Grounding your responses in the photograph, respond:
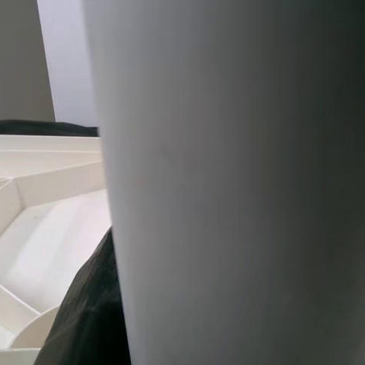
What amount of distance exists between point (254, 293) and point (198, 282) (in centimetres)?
1.1

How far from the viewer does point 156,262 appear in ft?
0.206

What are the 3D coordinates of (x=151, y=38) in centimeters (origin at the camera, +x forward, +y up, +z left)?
(5.1, 2.4, 0.5)

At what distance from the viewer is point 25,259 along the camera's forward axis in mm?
262

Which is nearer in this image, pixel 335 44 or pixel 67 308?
pixel 335 44

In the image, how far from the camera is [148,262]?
6.4 cm

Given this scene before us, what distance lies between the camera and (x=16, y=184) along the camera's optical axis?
1.090 ft

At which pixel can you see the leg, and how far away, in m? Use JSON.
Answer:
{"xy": [246, 190], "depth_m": 0.052}

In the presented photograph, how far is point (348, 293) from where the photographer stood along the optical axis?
6.1 centimetres

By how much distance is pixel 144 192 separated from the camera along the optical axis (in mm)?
62

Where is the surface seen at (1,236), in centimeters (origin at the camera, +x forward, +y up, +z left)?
(29.3, -5.1, 17.1)

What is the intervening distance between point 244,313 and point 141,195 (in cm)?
3.1

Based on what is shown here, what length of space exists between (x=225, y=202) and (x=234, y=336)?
0.094ft

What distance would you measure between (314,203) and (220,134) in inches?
0.80

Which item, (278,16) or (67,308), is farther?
(67,308)

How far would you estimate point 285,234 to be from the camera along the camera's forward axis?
55mm

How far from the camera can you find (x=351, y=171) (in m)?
0.051
